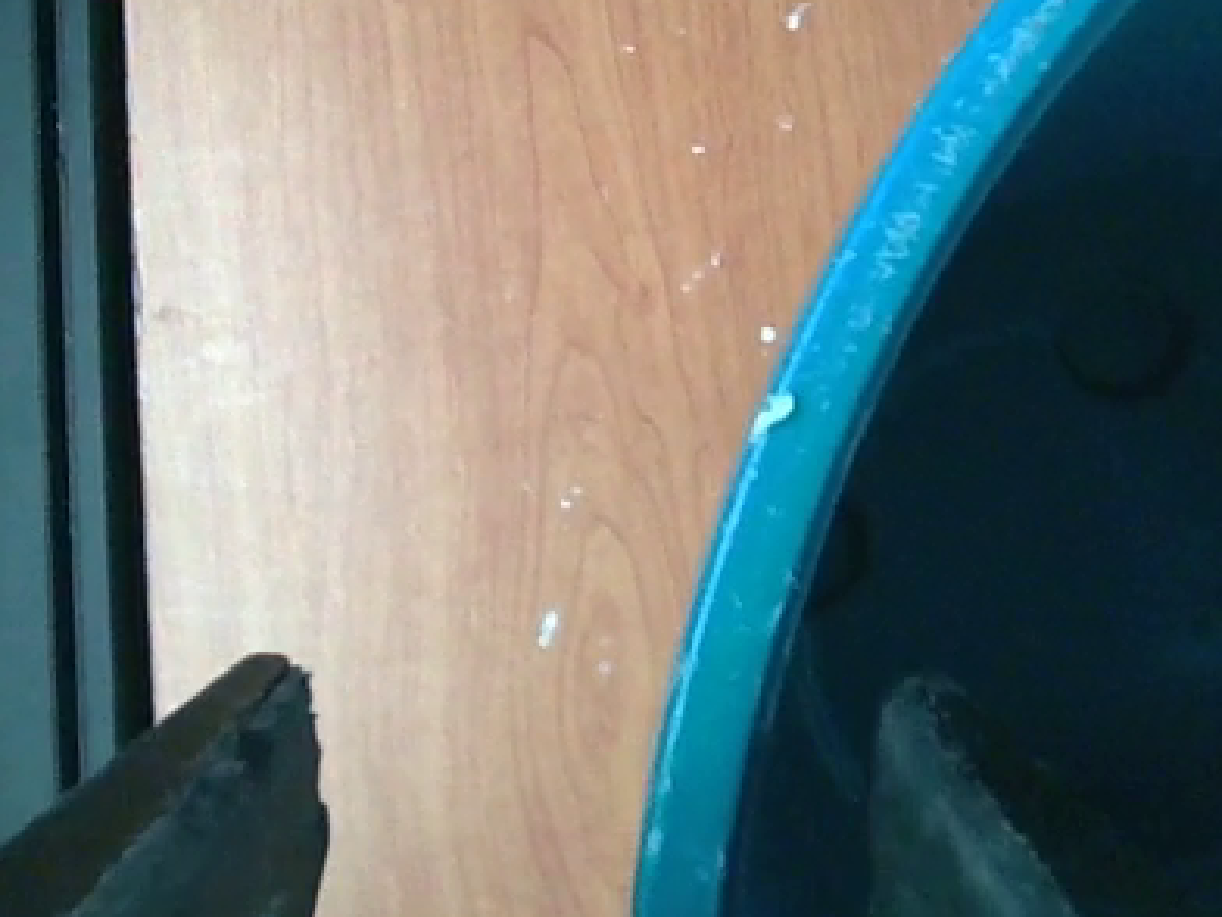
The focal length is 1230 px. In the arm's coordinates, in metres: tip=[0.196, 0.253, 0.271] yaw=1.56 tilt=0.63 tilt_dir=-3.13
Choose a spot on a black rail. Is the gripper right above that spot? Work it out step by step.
Black rail: at (32, 179)
Spot straight below the gripper: (610, 712)
Gap right in the image ≈ -0.181 m
Gap up in the image ≈ 0.109 m
Image right, in the arm's axes = (cos(yaw), sin(yaw)) = (cos(1.56), sin(1.56)) = (0.011, 1.000)
Image up, in the arm's axes = (-sin(yaw), cos(yaw)) = (-1.000, 0.011)
Move = gap right * image right + gap up * image up = -0.181 * (0.011, 1.000) + 0.109 * (-1.000, 0.011) = (-0.111, -0.180) m
Target = tip + move = (0.196, 0.253) + (-0.111, -0.180) = (0.085, 0.073) m
Distance to move = sqrt((-0.111)^2 + (-0.180)^2) = 0.211 m
Lined up (within 0.02 m)? 0.211 >= 0.02, so no
